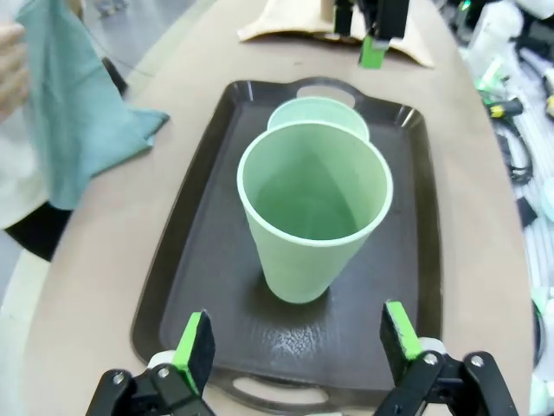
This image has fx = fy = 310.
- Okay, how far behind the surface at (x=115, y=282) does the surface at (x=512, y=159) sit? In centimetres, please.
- 29.4 centimeters
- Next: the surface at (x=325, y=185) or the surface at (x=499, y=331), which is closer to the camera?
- the surface at (x=325, y=185)
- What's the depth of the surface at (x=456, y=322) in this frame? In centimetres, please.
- 28.5 centimeters
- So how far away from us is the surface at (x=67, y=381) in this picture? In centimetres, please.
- 24.1 centimeters
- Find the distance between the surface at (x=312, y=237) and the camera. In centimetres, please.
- 29.5 centimeters
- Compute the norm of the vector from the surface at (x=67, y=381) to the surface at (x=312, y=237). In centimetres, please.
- 29.8 centimeters
